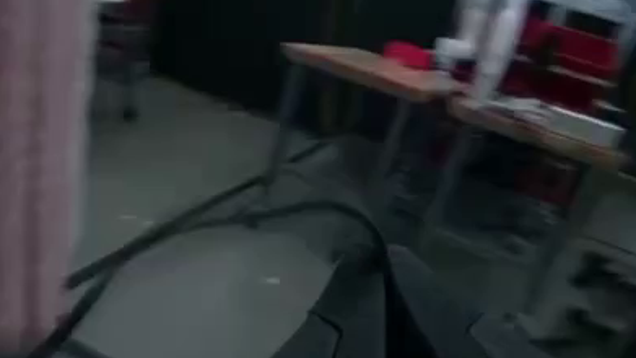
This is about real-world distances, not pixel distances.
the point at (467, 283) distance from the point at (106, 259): 1.81 metres.
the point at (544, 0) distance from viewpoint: 4.33 metres.
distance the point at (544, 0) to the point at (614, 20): 0.59 metres.
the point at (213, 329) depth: 2.07 metres.
